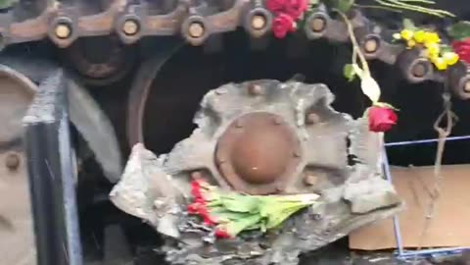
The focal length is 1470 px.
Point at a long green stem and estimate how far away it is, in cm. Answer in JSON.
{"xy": [354, 44], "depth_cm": 306.2}
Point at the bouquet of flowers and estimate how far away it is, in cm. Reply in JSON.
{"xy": [243, 209], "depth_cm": 306.6}
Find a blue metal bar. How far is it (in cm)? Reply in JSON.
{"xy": [395, 216], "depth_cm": 317.4}
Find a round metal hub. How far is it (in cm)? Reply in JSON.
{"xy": [258, 153], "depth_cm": 310.9}
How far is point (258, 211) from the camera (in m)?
3.06
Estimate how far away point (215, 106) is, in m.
3.15
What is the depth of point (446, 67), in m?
3.12
